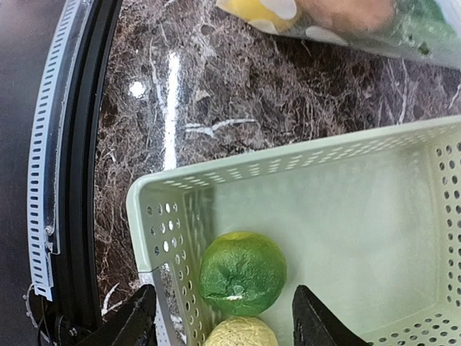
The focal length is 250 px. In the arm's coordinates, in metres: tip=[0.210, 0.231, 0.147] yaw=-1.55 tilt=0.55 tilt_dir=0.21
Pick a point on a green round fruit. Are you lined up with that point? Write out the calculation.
Green round fruit: pixel (243, 264)
Where the gripper would land: (238, 254)
Error right in the picture ≈ 0.004 m
Error up in the picture ≈ -0.007 m
Picture right, in the arm's axes = (cos(yaw), sin(yaw)) = (cos(-1.55), sin(-1.55)) = (0.021, -1.000)
Picture up, in the arm's axes = (-sin(yaw), cos(yaw)) = (1.000, 0.021)
Move = error right × picture right + error up × picture up = 0.004 × (0.021, -1.000) + (-0.007) × (1.000, 0.021) = (-0.007, -0.004) m
Target = tip + move = (0.210, 0.231) + (-0.007, -0.004) = (0.203, 0.227) m
Length of the move = √((-0.007)² + (-0.004)²) = 0.008 m
Lined up (within 0.02 m)? 0.008 < 0.02, so yes
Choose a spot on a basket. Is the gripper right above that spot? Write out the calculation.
Basket: pixel (359, 208)
Where the gripper would land: (238, 254)
Error right in the picture ≈ 0.114 m
Error up in the picture ≈ 0.028 m
Picture right, in the arm's axes = (cos(yaw), sin(yaw)) = (cos(-1.55), sin(-1.55)) = (0.021, -1.000)
Picture up, in the arm's axes = (-sin(yaw), cos(yaw)) = (1.000, 0.021)
Move = error right × picture right + error up × picture up = 0.114 × (0.021, -1.000) + 0.028 × (1.000, 0.021) = (0.030, -0.113) m
Target = tip + move = (0.210, 0.231) + (0.030, -0.113) = (0.240, 0.118) m
Length of the move = √(0.030² + (-0.113)²) = 0.117 m
Lined up (within 0.02 m)? 0.117 ≥ 0.02, so no
